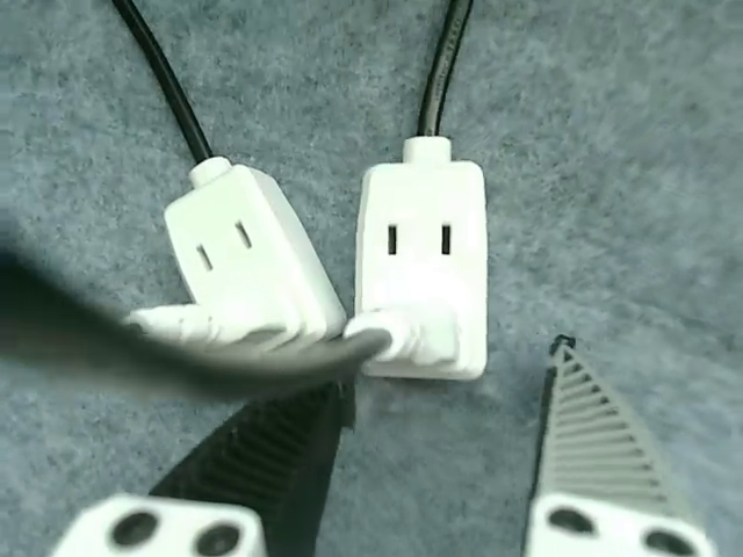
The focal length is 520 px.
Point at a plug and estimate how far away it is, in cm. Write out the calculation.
Location: (251, 267)
Edges: (188, 288), (304, 231)
Apparent size = √((304 - 188)² + (288 - 231)²) = 129 px
Real size ≈ 3.1 cm
Depth = focal length · real size / apparent size = 520 · 3.1 / 129 = 12.5 cm
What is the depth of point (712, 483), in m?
0.120
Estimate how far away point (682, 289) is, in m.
0.121
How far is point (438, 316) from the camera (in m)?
0.108
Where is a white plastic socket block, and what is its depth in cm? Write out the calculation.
Location: (422, 232)
Edges: (356, 258), (487, 258)
Apparent size = 487 - 356 = 131 px
Real size ≈ 2.9 cm
Depth = focal length · real size / apparent size = 520 · 2.9 / 131 = 11.5 cm
